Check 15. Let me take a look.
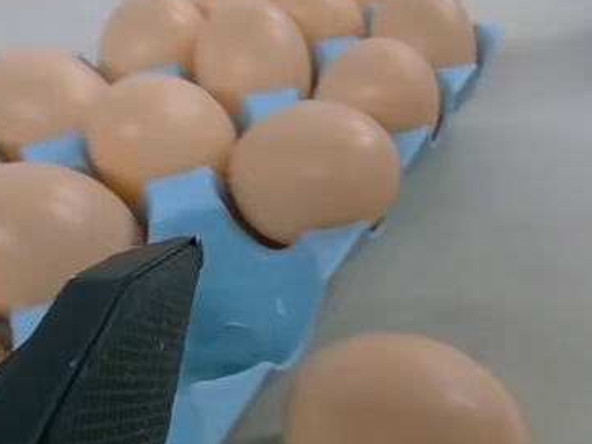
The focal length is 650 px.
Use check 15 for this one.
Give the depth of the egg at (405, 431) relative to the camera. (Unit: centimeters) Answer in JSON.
{"answer_cm": 12.1}

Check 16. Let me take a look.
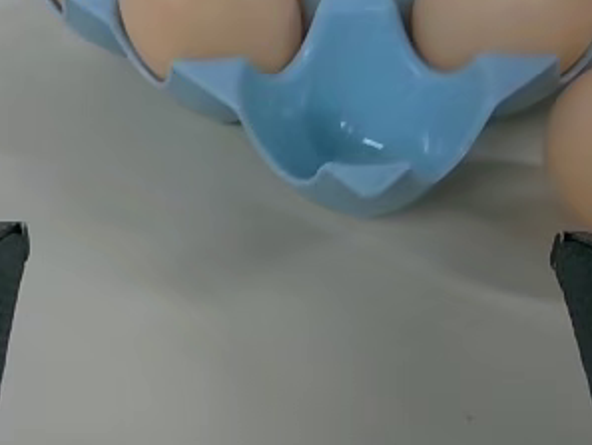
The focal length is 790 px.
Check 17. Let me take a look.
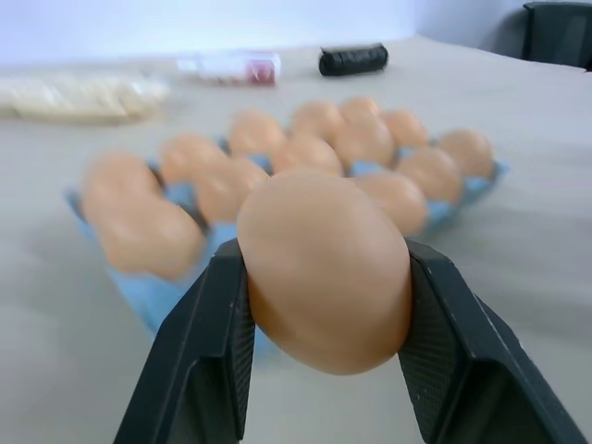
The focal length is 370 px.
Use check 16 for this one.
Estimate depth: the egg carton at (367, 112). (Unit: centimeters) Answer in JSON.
{"answer_cm": 18.5}

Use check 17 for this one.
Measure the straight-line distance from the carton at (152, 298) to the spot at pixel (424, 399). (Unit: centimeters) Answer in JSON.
{"answer_cm": 10.6}

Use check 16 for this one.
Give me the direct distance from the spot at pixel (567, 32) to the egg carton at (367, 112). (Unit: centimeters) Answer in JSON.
{"answer_cm": 4.7}

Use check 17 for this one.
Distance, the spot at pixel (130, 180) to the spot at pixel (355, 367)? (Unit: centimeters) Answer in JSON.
{"answer_cm": 15.7}

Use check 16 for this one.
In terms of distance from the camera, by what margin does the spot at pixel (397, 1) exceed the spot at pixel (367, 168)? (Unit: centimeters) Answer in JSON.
{"answer_cm": 4.6}

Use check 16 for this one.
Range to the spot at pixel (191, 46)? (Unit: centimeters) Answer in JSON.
{"answer_cm": 17.9}

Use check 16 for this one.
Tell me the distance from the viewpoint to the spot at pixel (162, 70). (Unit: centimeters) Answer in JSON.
{"answer_cm": 18.5}

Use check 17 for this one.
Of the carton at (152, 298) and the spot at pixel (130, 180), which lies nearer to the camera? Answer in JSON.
{"answer": "carton at (152, 298)"}

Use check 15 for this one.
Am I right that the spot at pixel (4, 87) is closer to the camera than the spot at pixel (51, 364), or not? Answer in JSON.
{"answer": false}

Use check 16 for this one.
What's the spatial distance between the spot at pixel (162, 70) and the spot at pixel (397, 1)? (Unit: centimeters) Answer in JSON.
{"answer_cm": 6.1}

